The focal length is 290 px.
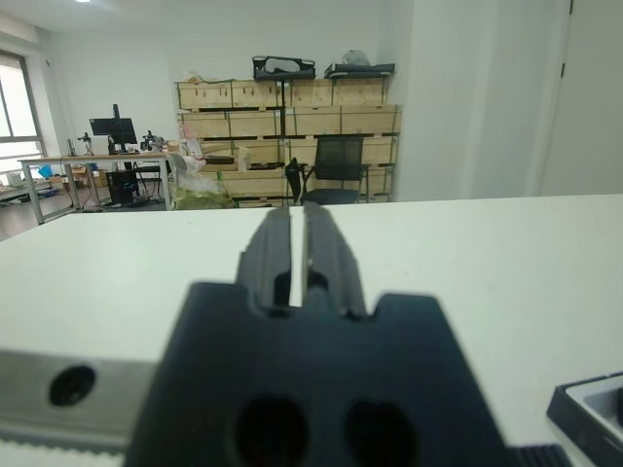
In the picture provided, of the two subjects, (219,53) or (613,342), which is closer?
(613,342)

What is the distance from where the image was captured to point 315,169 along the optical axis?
247.6 cm

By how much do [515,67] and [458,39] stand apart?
0.497m

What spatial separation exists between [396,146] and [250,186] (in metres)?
1.374

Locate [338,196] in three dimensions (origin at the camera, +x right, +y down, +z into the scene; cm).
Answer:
(34.9, -31.0, 228.0)

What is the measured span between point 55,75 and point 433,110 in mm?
5602

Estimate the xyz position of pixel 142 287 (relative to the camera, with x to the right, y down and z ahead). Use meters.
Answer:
(-0.173, 0.060, 0.329)

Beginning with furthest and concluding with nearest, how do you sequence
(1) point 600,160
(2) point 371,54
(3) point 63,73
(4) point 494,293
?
(3) point 63,73 > (2) point 371,54 > (1) point 600,160 > (4) point 494,293

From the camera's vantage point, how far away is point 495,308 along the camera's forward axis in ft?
0.862

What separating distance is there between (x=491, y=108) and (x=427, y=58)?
65.0 cm

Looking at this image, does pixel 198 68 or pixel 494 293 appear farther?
pixel 198 68

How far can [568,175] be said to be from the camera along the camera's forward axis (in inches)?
83.70

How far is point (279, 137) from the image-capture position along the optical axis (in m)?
2.713

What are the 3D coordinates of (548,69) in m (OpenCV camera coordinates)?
(1.964, -1.281, 2.158)

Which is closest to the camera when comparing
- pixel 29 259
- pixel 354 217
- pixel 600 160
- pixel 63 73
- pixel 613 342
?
pixel 613 342

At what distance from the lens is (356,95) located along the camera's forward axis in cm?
266.8

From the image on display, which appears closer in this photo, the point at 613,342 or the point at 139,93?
the point at 613,342

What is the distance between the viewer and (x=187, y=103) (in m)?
2.690

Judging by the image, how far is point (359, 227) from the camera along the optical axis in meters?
0.516

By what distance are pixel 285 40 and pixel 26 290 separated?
328.9cm

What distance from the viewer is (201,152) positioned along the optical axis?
9.058 ft

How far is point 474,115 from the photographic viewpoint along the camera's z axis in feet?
7.590

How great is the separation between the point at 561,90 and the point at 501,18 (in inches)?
27.96
